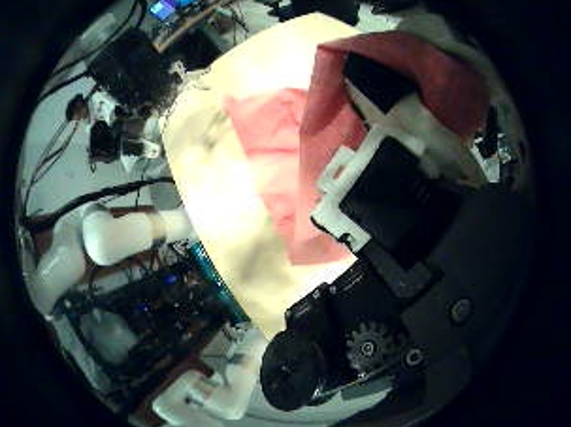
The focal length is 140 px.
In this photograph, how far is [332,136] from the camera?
223 millimetres

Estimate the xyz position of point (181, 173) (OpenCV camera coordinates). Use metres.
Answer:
(-0.304, -0.114, 0.345)

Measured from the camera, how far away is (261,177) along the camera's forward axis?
0.274m

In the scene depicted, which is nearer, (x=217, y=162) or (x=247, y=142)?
(x=247, y=142)

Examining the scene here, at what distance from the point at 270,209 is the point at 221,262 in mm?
206

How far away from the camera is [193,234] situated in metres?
0.388

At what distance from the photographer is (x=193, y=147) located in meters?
0.325

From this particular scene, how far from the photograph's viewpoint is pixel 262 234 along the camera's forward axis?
1.006 ft

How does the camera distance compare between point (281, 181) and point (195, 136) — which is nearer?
point (281, 181)

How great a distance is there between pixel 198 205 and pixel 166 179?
18.7 centimetres

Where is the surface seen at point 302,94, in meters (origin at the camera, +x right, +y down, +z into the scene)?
(0.038, -0.233, 0.226)

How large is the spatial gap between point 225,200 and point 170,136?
0.334 meters

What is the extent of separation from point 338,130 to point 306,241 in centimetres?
20.8

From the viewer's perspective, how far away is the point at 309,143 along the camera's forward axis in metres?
0.228

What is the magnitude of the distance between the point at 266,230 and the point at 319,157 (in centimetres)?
18.1

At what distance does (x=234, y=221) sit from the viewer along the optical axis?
0.319 m

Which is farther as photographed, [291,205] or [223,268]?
[223,268]

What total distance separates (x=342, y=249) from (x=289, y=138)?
232mm

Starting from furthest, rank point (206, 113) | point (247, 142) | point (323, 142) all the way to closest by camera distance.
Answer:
point (206, 113)
point (247, 142)
point (323, 142)

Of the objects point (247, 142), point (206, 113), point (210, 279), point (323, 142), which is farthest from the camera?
point (210, 279)

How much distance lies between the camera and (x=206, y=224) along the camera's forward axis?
0.341 m

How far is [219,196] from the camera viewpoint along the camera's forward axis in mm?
321

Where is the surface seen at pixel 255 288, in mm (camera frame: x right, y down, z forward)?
(-73, 191, 330)
